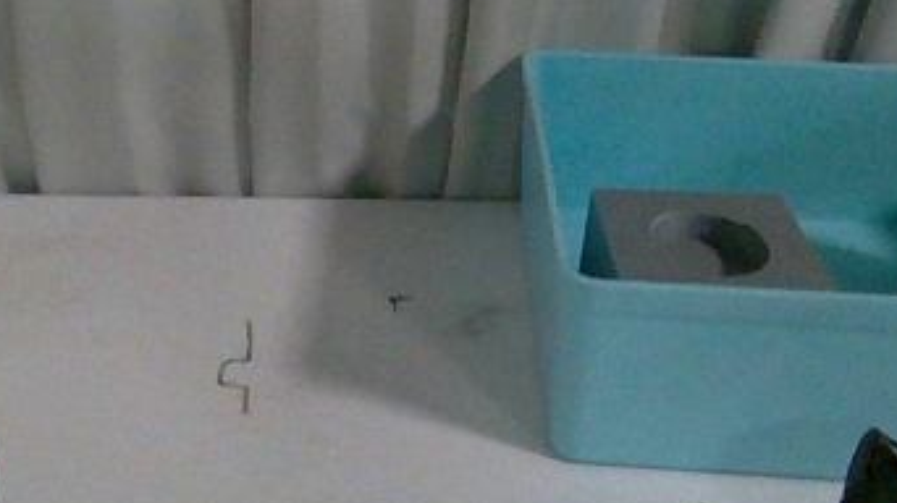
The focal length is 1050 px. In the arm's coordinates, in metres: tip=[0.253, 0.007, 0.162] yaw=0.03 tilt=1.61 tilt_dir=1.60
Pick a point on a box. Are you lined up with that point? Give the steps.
Box: at (730, 378)
Going straight down, the gripper lands: below the image
Error right in the image ~ 0.169 m
Error up in the image ~ 0.263 m
Image right, in the arm's axes = (cos(yaw), sin(yaw)) = (cos(0.03), sin(0.03)) = (1.000, 0.030)
Image up, in the arm's axes = (-sin(yaw), cos(yaw)) = (-0.030, 1.000)
Move = error right * image right + error up * image up = 0.169 * (1.000, 0.030) + 0.263 * (-0.030, 1.000) = (0.161, 0.268) m
Target = tip + move = (0.253, 0.007) + (0.161, 0.268) = (0.414, 0.275) m
Distance to move = sqrt(0.161**2 + 0.268**2) = 0.313 m
Lined up (within 0.02 m)? 0.313 >= 0.02, so no
